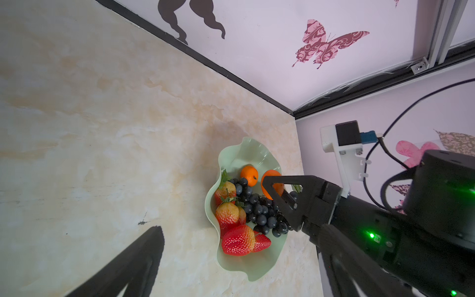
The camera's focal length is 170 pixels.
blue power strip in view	False
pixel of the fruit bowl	(247, 151)
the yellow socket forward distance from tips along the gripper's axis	No yellow socket in view
